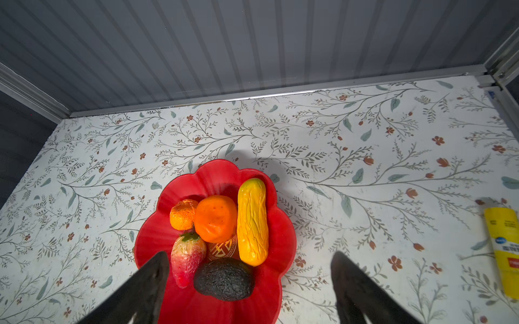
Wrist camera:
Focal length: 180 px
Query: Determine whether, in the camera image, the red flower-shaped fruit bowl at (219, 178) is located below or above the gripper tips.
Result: above
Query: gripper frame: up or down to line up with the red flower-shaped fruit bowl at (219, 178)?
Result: down
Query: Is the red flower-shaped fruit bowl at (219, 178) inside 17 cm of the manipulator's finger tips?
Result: no
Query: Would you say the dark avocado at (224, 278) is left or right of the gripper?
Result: left
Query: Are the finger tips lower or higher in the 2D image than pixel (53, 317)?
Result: higher
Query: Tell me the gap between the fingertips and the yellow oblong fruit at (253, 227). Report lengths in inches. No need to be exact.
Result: roughly 7 in
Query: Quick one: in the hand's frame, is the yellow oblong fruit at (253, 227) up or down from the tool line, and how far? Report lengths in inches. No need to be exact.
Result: 5 in down
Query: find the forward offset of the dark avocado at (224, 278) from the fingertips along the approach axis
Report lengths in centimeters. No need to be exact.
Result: roughly 9 cm
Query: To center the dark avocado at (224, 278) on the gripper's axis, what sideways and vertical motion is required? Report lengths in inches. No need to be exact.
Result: 1 in left, 6 in down
